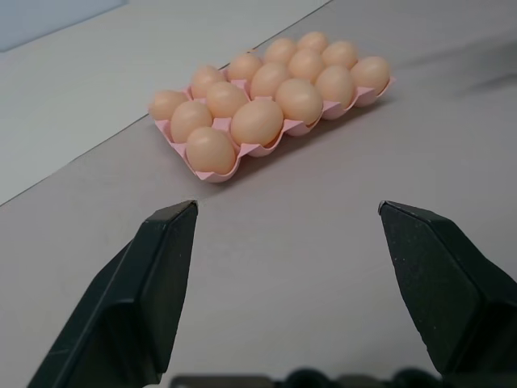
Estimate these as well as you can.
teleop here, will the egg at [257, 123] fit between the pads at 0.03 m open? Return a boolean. False
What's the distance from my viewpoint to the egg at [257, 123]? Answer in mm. 261 mm.
